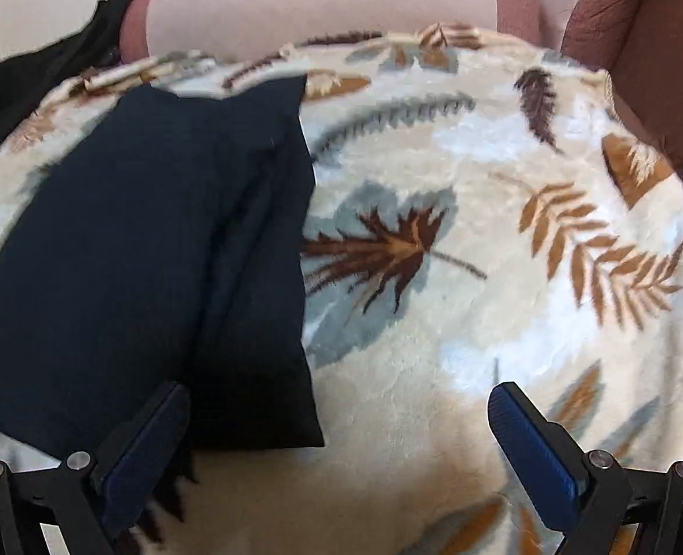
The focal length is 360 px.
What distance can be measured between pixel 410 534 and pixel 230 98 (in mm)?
277

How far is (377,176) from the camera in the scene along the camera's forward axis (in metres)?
0.280

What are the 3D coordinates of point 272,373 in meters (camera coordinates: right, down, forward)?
(-0.031, 0.044, 0.156)

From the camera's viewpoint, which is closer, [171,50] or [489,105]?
[489,105]

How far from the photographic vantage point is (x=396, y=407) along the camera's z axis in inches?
6.13

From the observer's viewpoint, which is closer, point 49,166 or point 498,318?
point 498,318

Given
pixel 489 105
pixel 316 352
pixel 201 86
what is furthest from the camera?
pixel 201 86

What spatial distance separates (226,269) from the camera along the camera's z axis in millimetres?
173

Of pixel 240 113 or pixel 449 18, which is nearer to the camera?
pixel 240 113

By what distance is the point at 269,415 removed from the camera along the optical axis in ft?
0.483

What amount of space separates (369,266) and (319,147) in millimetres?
148

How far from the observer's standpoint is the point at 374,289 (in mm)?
207

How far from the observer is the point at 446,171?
27.9cm

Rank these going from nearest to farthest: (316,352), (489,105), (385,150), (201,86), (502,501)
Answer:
(502,501) < (316,352) < (385,150) < (489,105) < (201,86)

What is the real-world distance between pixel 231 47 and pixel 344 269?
0.521m

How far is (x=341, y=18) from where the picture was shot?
470mm

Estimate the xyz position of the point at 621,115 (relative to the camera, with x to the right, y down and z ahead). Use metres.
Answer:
(0.420, -0.242, 0.370)

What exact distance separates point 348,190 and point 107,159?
182 mm

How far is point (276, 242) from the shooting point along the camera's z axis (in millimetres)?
201

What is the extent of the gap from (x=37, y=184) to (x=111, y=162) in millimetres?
205

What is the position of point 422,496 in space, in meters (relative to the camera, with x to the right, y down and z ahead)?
(0.034, 0.091, 0.126)

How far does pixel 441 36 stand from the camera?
1.471 feet

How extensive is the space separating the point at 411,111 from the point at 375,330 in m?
0.265
